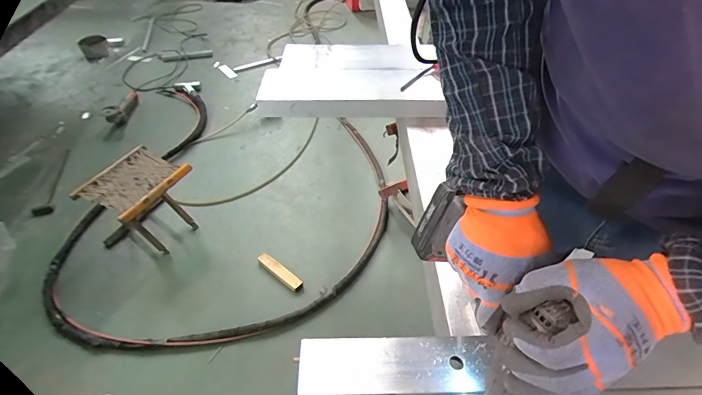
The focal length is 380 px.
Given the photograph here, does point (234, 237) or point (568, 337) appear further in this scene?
point (234, 237)

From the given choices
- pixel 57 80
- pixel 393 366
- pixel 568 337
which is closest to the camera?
pixel 568 337

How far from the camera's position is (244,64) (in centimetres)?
218.3

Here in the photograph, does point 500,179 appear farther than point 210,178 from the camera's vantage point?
No

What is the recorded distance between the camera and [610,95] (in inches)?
11.02

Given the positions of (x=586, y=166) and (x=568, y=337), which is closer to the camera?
(x=568, y=337)

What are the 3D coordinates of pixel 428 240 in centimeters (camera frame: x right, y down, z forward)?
(10.1, 5.5, 49.7)

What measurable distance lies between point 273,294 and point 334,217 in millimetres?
379

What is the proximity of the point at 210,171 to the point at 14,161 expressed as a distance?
2.795ft

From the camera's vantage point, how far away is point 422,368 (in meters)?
0.48

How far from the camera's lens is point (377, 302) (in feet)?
3.92

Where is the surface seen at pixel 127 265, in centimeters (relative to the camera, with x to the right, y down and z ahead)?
(-73.4, 22.3, 126.7)

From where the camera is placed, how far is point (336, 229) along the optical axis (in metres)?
1.39

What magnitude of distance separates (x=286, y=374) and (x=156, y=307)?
0.45 meters

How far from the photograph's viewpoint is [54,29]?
2097 millimetres

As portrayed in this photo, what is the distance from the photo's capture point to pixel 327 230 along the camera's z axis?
1395mm

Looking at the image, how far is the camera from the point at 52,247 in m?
1.32

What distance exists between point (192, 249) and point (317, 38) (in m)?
1.54

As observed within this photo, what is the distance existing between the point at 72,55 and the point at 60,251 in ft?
4.84

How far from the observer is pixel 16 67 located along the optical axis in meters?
2.10

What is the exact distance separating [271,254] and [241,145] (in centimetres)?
62.7

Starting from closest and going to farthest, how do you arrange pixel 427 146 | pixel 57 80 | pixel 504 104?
1. pixel 504 104
2. pixel 427 146
3. pixel 57 80

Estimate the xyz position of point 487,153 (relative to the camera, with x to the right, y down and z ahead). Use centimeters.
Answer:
(12.7, -4.1, 35.7)
